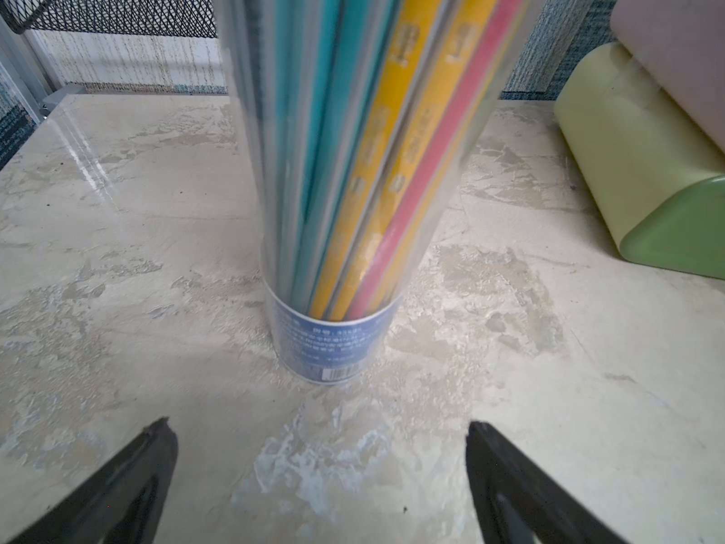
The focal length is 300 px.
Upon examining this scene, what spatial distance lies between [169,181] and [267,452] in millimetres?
216

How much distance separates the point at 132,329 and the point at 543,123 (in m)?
0.446

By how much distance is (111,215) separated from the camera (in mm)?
210

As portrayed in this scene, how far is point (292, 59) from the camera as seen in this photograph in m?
0.054

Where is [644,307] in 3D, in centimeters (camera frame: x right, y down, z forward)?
(18.9, 2.2, 23.5)

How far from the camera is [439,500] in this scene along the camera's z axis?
148 mm

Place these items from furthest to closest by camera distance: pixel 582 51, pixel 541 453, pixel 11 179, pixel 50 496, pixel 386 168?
pixel 582 51
pixel 11 179
pixel 541 453
pixel 50 496
pixel 386 168

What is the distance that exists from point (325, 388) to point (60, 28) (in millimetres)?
353

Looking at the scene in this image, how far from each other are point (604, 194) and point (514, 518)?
25.9 centimetres

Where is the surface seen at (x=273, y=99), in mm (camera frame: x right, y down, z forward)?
(-19, -33, 60)

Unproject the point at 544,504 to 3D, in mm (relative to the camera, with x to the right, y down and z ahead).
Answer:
(40, 49, 75)

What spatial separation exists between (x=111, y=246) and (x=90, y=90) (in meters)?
0.246

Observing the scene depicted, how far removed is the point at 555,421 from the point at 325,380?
0.412ft

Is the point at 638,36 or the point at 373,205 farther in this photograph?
the point at 638,36

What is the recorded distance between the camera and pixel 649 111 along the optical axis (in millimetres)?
243

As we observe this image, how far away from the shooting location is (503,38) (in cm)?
5.7

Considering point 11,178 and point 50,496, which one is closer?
point 50,496

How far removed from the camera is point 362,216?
0.077 meters

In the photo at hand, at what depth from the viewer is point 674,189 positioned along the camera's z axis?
21.2 cm

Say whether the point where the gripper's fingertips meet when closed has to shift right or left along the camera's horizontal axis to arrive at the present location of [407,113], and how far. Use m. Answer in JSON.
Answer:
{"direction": "right", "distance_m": 0.021}

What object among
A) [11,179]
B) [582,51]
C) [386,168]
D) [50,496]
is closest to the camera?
[386,168]

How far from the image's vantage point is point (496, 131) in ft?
1.159

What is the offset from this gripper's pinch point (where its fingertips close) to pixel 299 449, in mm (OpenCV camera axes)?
(-19, 33, 52)

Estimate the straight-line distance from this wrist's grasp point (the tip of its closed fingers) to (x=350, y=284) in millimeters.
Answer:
45

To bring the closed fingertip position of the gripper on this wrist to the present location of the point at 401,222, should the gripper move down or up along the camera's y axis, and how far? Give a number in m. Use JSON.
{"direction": "up", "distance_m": 0.061}

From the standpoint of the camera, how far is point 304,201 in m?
0.076

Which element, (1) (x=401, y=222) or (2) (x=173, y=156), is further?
(2) (x=173, y=156)
